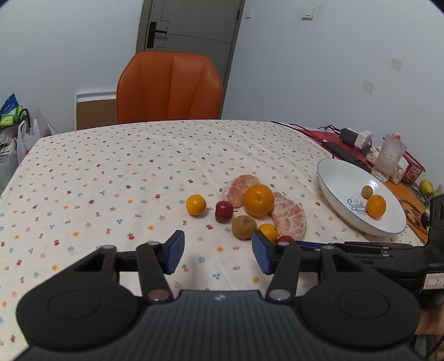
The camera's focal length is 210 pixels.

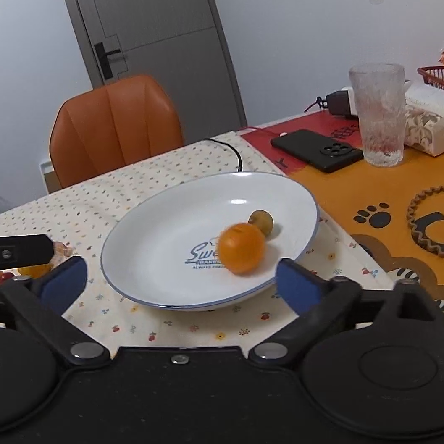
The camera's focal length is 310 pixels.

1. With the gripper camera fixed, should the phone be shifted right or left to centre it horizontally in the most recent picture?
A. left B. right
A.
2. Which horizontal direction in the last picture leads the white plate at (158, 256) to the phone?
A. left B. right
B.
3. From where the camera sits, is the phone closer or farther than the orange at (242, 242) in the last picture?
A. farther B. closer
A.
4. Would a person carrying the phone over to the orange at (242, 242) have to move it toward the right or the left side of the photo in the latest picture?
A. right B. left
B.
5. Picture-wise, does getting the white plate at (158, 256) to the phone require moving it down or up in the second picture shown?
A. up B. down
A.
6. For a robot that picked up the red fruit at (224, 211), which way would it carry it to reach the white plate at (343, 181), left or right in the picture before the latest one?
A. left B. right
B.
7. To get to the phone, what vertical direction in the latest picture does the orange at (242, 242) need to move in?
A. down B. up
B.
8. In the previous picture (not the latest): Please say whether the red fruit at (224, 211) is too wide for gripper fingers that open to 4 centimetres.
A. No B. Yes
A.
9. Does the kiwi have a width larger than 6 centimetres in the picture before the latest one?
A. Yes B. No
B.
